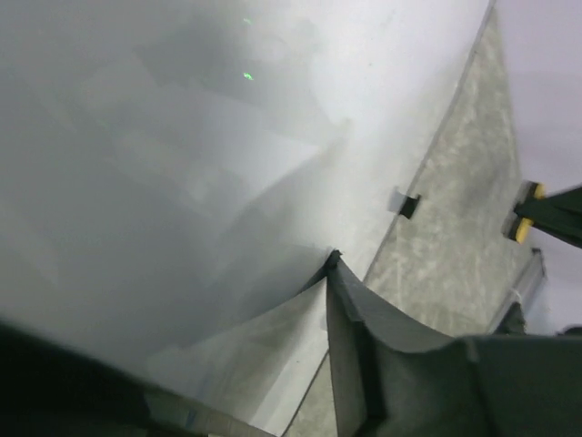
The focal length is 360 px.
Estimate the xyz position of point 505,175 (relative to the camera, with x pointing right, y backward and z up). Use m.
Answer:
(0.383, -0.628, 0.081)

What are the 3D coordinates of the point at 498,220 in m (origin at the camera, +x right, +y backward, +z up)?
(0.355, -0.600, 0.000)

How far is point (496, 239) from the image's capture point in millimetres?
595

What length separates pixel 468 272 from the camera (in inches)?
20.27

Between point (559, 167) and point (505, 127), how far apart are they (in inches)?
6.05

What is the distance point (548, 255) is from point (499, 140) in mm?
322

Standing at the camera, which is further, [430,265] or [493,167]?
[493,167]

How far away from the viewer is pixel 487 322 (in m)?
0.563

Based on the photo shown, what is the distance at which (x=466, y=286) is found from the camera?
1.679 ft

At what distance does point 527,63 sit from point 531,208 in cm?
39.9

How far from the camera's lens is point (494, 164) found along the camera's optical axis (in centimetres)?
59.1

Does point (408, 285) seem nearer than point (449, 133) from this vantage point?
Yes

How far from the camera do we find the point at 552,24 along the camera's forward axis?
0.610 meters

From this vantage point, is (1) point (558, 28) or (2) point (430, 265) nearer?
(2) point (430, 265)

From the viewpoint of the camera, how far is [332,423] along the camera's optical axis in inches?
12.52

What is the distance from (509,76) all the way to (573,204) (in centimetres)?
40.3

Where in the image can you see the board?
(209, 137)

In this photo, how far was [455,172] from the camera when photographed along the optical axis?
1.607 ft
